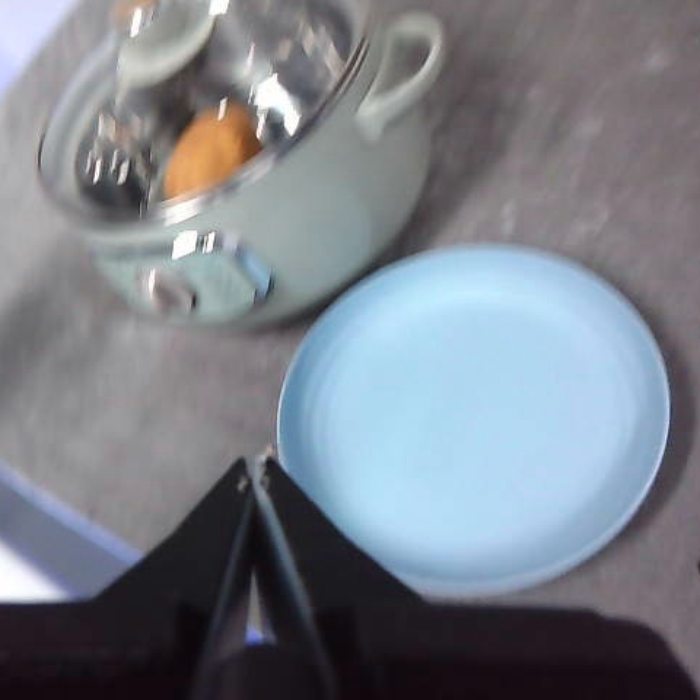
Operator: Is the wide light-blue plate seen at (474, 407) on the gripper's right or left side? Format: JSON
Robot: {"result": "right"}
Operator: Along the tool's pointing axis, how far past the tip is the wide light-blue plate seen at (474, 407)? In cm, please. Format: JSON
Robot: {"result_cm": 21.2}
